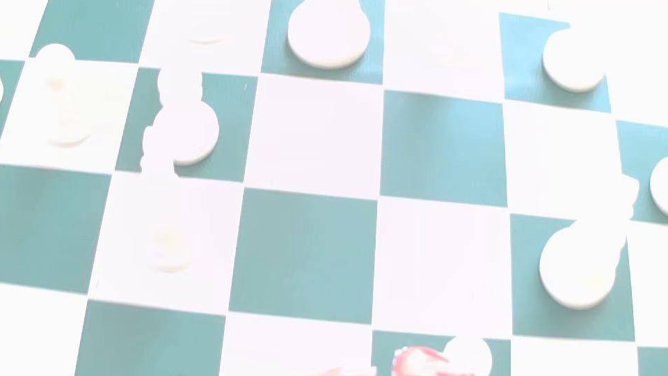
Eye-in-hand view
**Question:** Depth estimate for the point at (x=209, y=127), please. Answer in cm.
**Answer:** 24.2cm.

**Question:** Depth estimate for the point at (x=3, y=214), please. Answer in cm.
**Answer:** 22.5cm.

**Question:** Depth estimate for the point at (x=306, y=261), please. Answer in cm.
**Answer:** 22.3cm.

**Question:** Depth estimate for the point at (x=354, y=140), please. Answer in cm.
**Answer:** 24.5cm.

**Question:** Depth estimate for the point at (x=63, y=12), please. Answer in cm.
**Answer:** 26.6cm.

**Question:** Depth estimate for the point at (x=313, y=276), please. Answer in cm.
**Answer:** 22.1cm.

